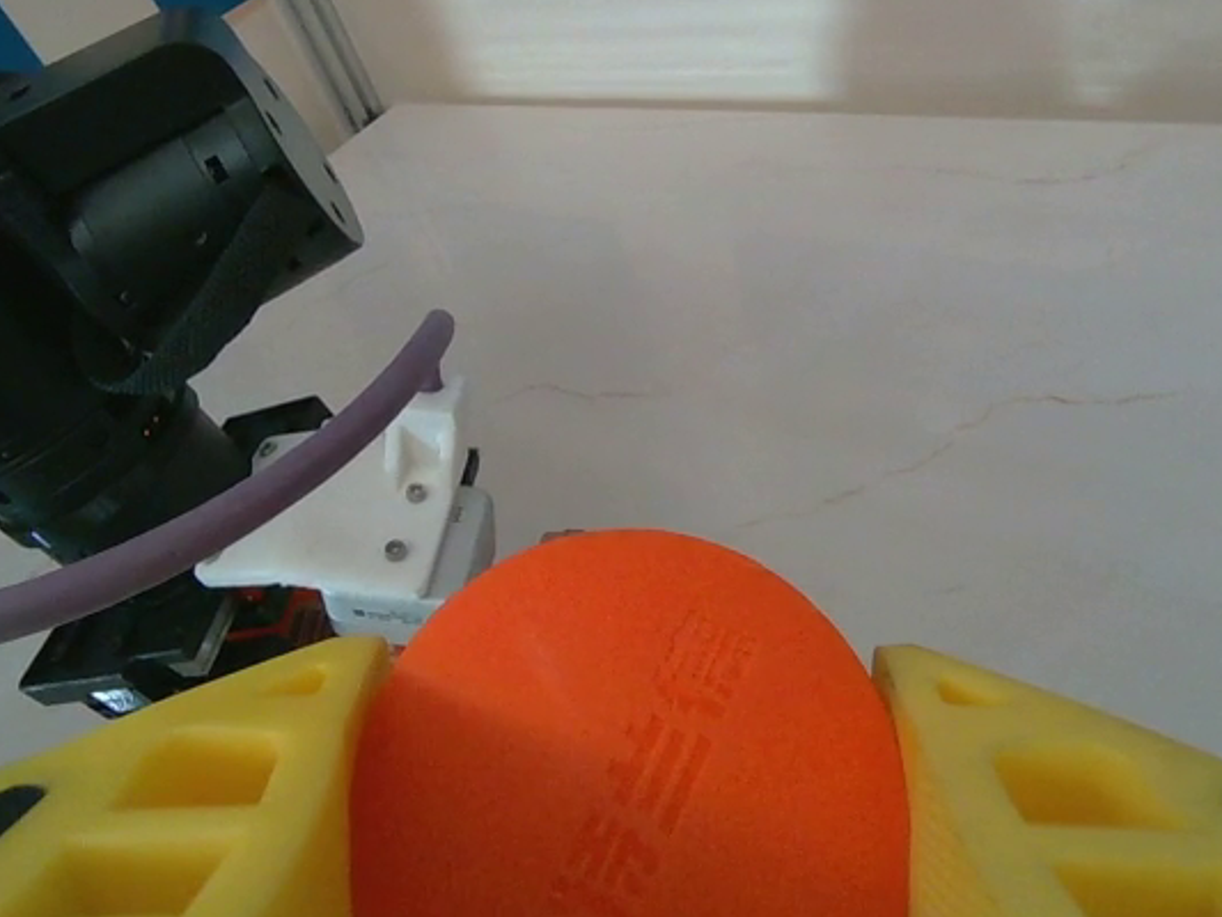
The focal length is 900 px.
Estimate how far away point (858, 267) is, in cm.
48.6
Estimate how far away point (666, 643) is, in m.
0.083
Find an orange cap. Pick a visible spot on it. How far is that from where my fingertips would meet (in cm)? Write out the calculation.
Where the fingertips would meet: at (636, 693), depth ≈ 9.4 cm
Orange cap: at (631, 727), depth ≈ 7.9 cm
Ahead = object depth − fingertip depth = 7.9 − 9.4 = -1.5 cm
Right of the fingertips ≈ -0.1 cm
Down from the fingertips ≈ -0.2 cm
Distance = √(ahead² + right² + down²) = √((-1.5)² + (-0.1)² + (-0.2)²) = 1.5 cm
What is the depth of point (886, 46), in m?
0.584
